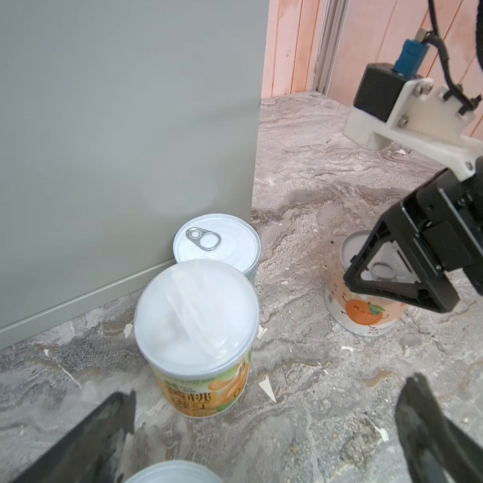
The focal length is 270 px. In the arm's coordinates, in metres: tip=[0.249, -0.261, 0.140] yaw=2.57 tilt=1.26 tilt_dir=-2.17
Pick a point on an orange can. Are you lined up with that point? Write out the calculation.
Orange can: at (363, 311)
Spot straight below the gripper: (243, 473)
Offset right in the image ≈ 0.101 m
Offset up in the image ≈ 0.102 m
Image right, in the arm's axes = (cos(yaw), sin(yaw)) = (cos(2.57), sin(2.57)) = (-0.841, 0.541)
Image up, in the arm's axes = (-sin(yaw), cos(yaw)) = (-0.541, -0.841)
Move = offset right × image right + offset up × image up = 0.101 × (-0.841, 0.541) + 0.102 × (-0.541, -0.841) = (-0.140, -0.031) m
Goal = tip + move = (0.249, -0.261) + (-0.140, -0.031) = (0.109, -0.292) m
Length of the move = √((-0.140)² + (-0.031)²) = 0.143 m
Lined up (within 0.02 m)? 0.143 ≥ 0.02, so no
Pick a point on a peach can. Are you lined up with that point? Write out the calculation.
Peach can: at (196, 313)
Spot straight below the gripper: (243, 473)
Offset right in the image ≈ -0.033 m
Offset up in the image ≈ 0.059 m
Image right, in the arm's axes = (cos(yaw), sin(yaw)) = (cos(2.57), sin(2.57)) = (-0.841, 0.541)
Image up, in the arm's axes = (-sin(yaw), cos(yaw)) = (-0.541, -0.841)
Move = offset right × image right + offset up × image up = -0.033 × (-0.841, 0.541) + 0.059 × (-0.541, -0.841) = (-0.004, -0.067) m
Goal = tip + move = (0.249, -0.261) + (-0.004, -0.067) = (0.245, -0.328) m
Length of the move = √((-0.004)² + (-0.067)²) = 0.067 m
Lined up (within 0.02 m)? 0.067 ≥ 0.02, so no
